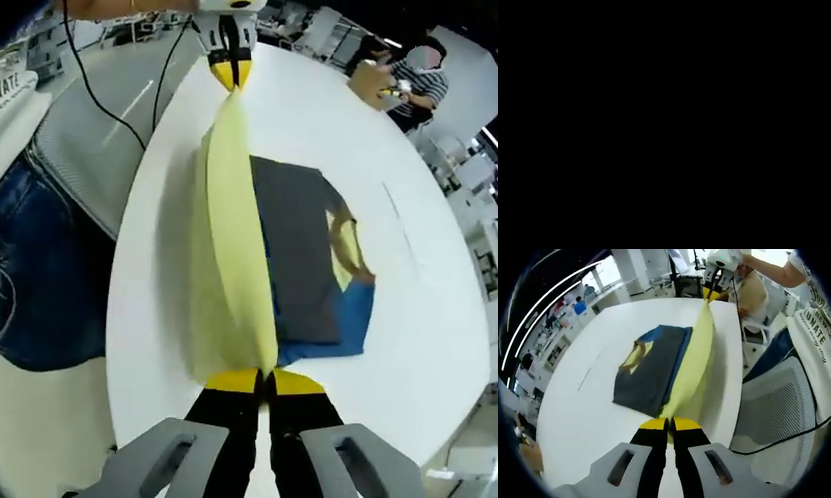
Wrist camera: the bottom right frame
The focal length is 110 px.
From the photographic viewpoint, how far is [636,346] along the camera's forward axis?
0.398 metres

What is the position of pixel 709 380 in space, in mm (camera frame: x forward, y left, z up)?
(273, -105, -23)

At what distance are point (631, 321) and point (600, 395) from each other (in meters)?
0.420

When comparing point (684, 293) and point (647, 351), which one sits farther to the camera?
point (684, 293)

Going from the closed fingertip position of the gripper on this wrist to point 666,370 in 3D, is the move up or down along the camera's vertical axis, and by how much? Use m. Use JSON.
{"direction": "up", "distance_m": 0.054}

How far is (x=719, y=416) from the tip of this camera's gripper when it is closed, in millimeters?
162

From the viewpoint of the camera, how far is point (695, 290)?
5.666 feet

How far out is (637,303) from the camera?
2.300 ft

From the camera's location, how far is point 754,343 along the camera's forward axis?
769mm

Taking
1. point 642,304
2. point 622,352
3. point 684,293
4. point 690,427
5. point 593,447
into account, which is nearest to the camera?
point 690,427

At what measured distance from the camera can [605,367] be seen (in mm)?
388

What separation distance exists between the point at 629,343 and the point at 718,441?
0.454 m

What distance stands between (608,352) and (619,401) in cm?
25.8

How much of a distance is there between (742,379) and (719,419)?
0.127 m

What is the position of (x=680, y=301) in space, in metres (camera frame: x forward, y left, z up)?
(0.560, -0.067, 0.415)

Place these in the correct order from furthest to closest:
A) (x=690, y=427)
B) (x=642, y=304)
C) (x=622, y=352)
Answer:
1. (x=642, y=304)
2. (x=622, y=352)
3. (x=690, y=427)

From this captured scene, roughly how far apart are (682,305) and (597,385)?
561 millimetres

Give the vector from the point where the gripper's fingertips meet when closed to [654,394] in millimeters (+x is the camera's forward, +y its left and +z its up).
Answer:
(154, 34, -10)

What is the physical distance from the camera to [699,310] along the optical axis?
1.526 ft

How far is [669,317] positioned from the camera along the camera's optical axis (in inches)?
18.76

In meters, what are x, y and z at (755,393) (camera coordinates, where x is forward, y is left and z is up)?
(0.201, -0.208, -0.054)

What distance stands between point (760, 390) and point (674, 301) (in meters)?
0.631

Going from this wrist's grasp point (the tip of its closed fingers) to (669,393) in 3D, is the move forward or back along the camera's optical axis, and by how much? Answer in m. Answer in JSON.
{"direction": "forward", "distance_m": 0.149}

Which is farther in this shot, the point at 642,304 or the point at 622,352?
the point at 642,304

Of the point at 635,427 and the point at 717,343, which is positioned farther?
the point at 717,343

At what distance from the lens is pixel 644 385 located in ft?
0.980

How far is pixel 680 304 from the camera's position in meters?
0.536
